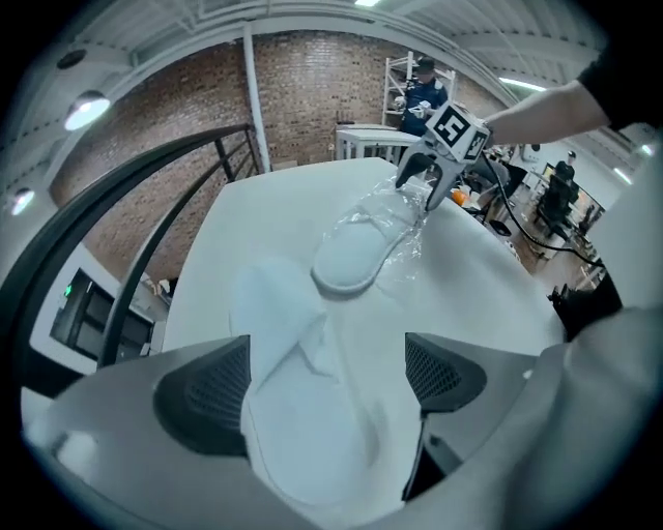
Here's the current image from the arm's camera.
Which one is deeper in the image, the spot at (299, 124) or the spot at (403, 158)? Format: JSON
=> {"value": "spot at (299, 124)"}
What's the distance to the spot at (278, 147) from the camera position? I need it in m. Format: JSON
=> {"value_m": 2.181}
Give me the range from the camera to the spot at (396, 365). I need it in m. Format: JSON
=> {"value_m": 0.132}
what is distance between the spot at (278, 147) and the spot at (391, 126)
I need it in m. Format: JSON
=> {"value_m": 1.978}
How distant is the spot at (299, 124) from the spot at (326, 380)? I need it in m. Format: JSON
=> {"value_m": 2.972}
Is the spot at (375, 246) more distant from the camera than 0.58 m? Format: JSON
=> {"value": false}
